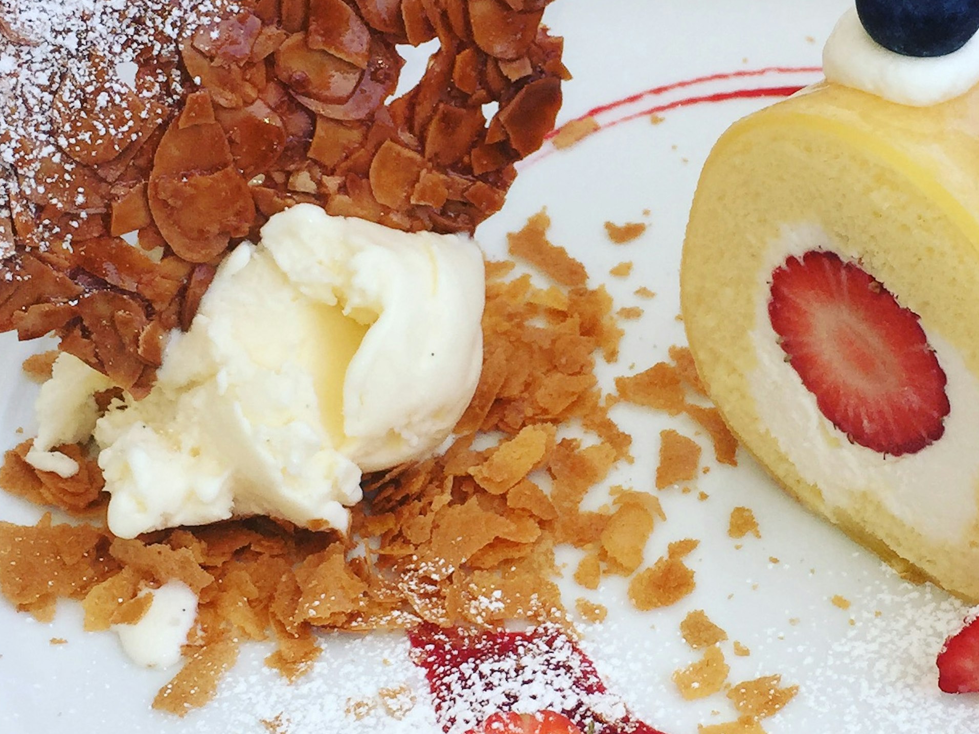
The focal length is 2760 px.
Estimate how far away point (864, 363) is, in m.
0.35
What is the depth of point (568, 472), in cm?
37.0
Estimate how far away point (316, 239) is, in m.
0.35
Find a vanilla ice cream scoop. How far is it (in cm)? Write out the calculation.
Location: (290, 380)
Endpoints: (51, 466), (483, 277)
Apparent span = sqrt((483 - 51)^2 + (466 - 277)^2) = 472 px
Real span ≈ 6.0 cm
Depth = focal length * real span / apparent span = 2760 * 6.0 / 472 = 35.1 cm
